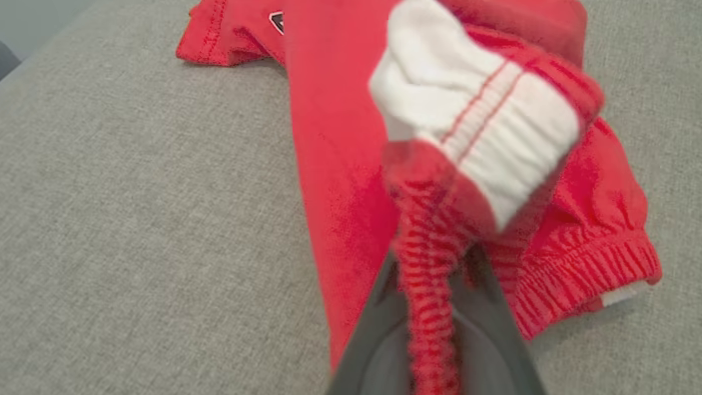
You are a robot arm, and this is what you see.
Do you think pixel (610, 288) or pixel (167, 104) is closer to the camera? Answer in a sentence. -> The nearer one is pixel (610, 288).
How far does pixel (268, 61) lie from the point of view of this shot? Tell me briefly. -> Maybe 280 millimetres.
If I'm looking through this camera, how far away is pixel (266, 359)? Answer in a sentence. -> It's 182 millimetres away.
Please compare pixel (128, 161) and pixel (228, 329) and say which is nearer to the camera. Tell me briefly. -> Pixel (228, 329), I think.
Can you tell how far pixel (163, 277) is from the camera? Tell me briefly. -> Maybe 208 millimetres.
how far apart pixel (266, 359) and pixel (268, 61)
Tell me briefly. -> About 167 millimetres apart.
Say how far pixel (167, 104) is from pixel (128, 161). Tell me briefly. -> About 40 millimetres.
